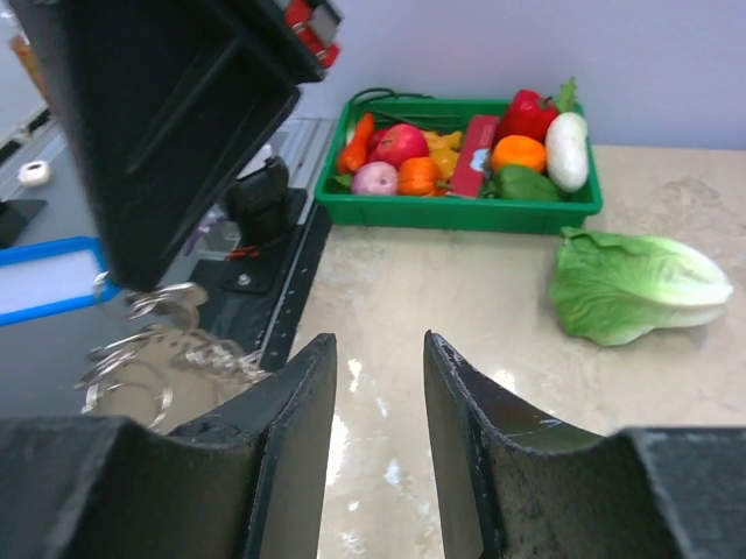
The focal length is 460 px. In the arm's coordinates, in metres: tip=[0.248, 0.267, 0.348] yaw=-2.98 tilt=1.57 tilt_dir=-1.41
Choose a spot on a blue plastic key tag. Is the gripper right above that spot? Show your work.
Blue plastic key tag: pixel (48, 278)
Spot straight below the gripper: (403, 543)
Offset right in the picture ≈ -0.094 m
Offset up in the picture ≈ 0.004 m
Picture right, in the arm's axes = (cos(yaw), sin(yaw)) = (cos(-2.98), sin(-2.98)) = (-0.987, -0.161)
Picture up, in the arm's axes = (-sin(yaw), cos(yaw)) = (0.161, -0.987)
Move = offset right * picture right + offset up * picture up = -0.094 * (-0.987, -0.161) + 0.004 * (0.161, -0.987) = (0.093, 0.011) m
Goal = tip + move = (0.248, 0.267) + (0.093, 0.011) = (0.341, 0.278) m
Distance to move = sqrt(0.093^2 + 0.011^2) = 0.094 m
Lined up (within 0.02 m)? 0.094 >= 0.02, so no
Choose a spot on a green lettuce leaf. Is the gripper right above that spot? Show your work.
Green lettuce leaf: pixel (620, 288)
Spot straight below the gripper: (403, 543)
Offset right in the picture ≈ 0.233 m
Offset up in the picture ≈ 0.215 m
Picture right, in the arm's axes = (cos(yaw), sin(yaw)) = (cos(-2.98), sin(-2.98)) = (-0.987, -0.161)
Picture up, in the arm's axes = (-sin(yaw), cos(yaw)) = (0.161, -0.987)
Move = offset right * picture right + offset up * picture up = 0.233 * (-0.987, -0.161) + 0.215 * (0.161, -0.987) = (-0.195, -0.250) m
Goal = tip + move = (0.248, 0.267) + (-0.195, -0.250) = (0.053, 0.017) m
Distance to move = sqrt((-0.195)^2 + (-0.250)^2) = 0.317 m
Lined up (within 0.02 m)? 0.317 >= 0.02, so no
